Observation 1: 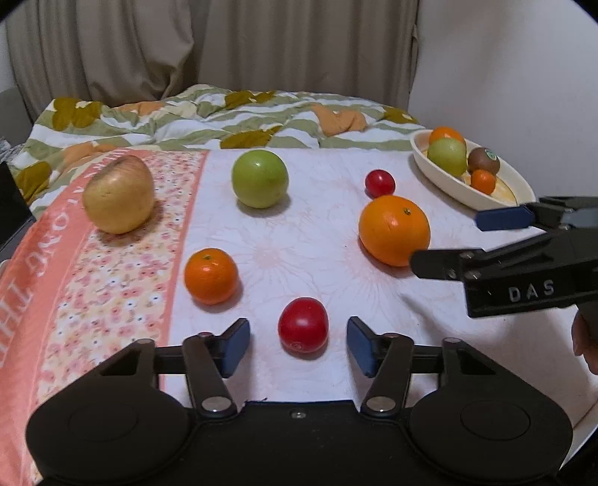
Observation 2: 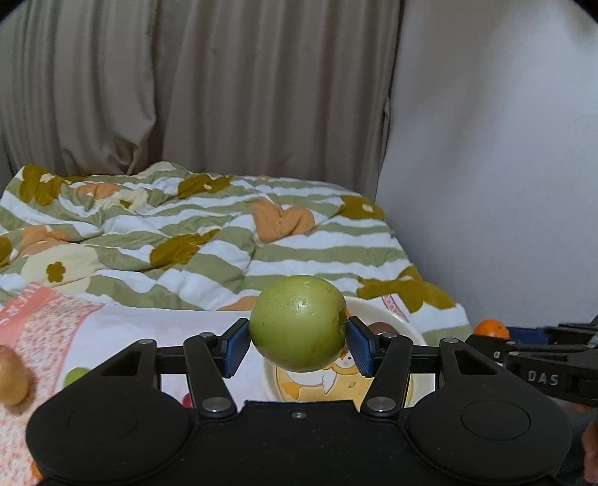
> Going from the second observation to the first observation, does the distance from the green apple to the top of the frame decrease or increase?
Decrease.
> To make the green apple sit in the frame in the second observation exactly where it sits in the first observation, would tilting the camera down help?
Yes.
